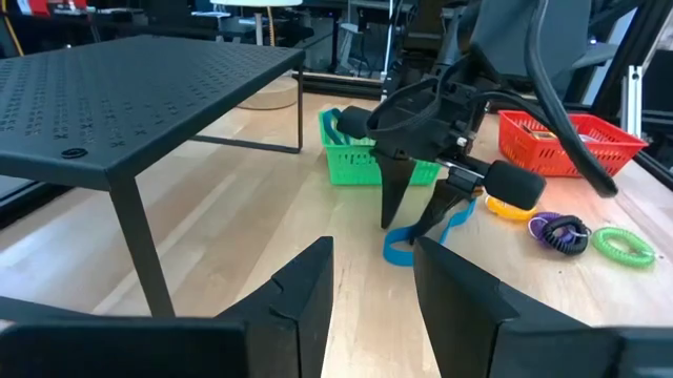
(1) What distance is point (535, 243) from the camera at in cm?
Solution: ~39.9 cm.
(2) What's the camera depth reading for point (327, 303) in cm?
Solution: ~8.9 cm.
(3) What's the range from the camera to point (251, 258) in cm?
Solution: ~35.2 cm.
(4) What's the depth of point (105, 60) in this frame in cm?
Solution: ~33.7 cm.
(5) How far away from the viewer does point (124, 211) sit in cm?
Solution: ~17.4 cm.
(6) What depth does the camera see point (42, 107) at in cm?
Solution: ~21.9 cm.
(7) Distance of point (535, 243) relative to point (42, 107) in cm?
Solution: ~47.5 cm.
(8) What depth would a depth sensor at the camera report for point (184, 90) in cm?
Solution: ~26.5 cm.
